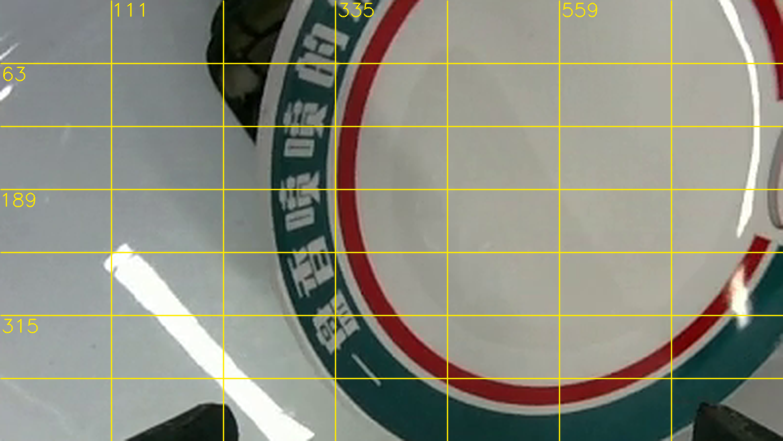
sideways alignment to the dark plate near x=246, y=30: Left 0.06 m
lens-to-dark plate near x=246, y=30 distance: 0.20 m
